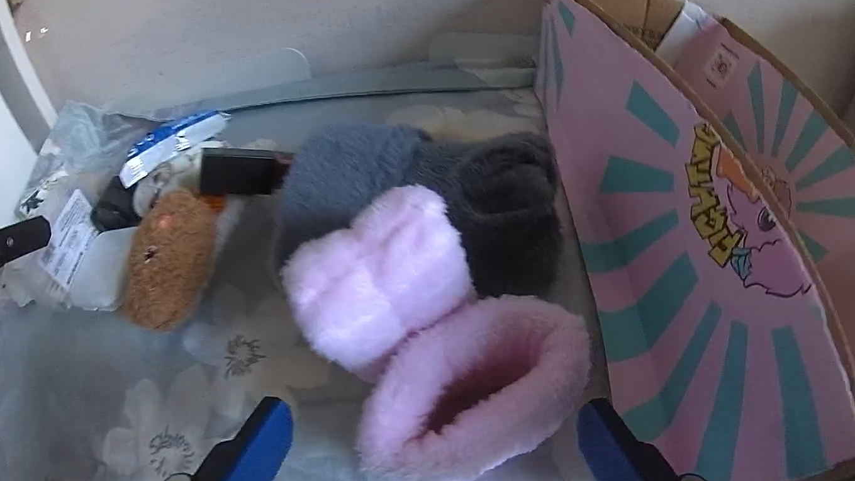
**What's the distance from my viewpoint to the pink fuzzy sock at <482, 385>?**
The pink fuzzy sock at <482, 385> sits about 4.4 inches away.

**Does the pink fuzzy sock at <482, 385> measure less than 3 inches from side to side?**
yes

